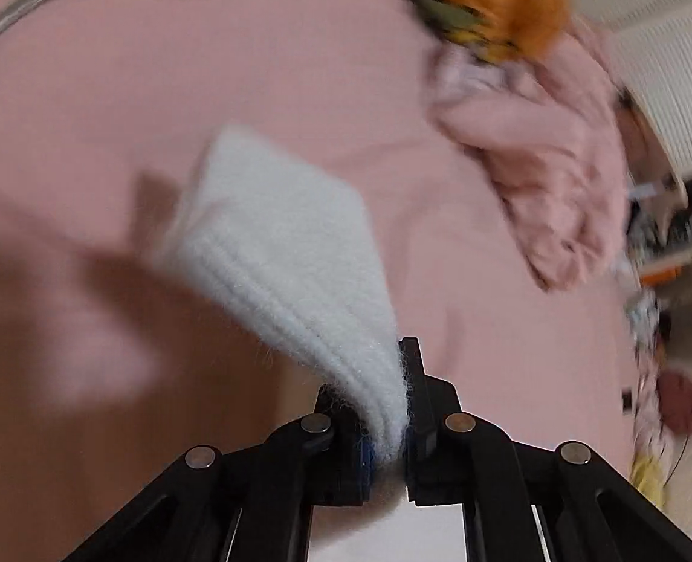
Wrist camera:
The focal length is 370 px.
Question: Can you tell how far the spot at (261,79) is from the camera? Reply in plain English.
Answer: 20.5 cm.

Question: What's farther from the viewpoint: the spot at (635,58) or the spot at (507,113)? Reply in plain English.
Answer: That's the spot at (635,58).

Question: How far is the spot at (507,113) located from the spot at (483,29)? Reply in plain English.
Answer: Approximately 13.9 cm.

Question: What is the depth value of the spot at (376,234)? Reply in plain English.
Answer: Looks like 24.6 cm.

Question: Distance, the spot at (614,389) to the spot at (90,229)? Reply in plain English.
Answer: It's about 105.7 cm.

